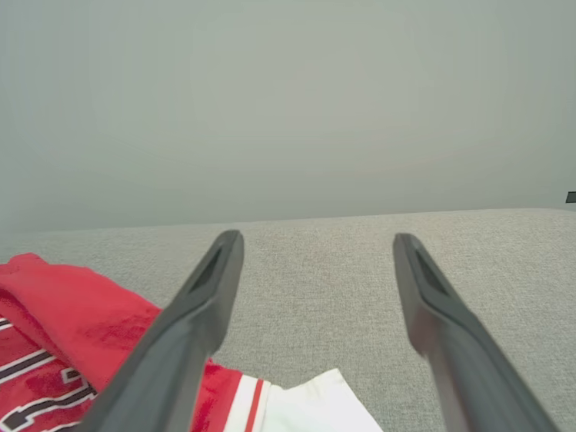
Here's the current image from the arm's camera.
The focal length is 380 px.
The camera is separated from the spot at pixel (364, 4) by 480 millimeters.
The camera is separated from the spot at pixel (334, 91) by 543 millimeters.
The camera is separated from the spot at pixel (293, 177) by 624 millimeters.
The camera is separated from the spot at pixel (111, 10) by 537 millimeters.
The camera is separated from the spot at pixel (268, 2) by 498 millimeters.
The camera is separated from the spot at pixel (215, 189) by 661 millimeters.
